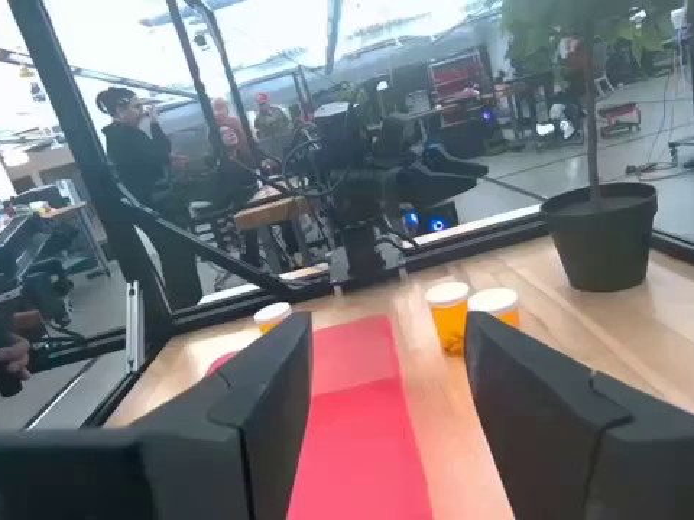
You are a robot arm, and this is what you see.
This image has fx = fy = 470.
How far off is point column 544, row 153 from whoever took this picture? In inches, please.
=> 169.2 inches
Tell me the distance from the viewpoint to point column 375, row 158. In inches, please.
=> 24.9 inches
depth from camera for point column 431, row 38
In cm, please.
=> 416.3 centimeters
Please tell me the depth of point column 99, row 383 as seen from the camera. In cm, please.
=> 69.6 centimeters
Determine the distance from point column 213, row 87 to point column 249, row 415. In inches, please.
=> 139.0 inches
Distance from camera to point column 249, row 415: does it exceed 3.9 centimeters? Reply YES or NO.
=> YES
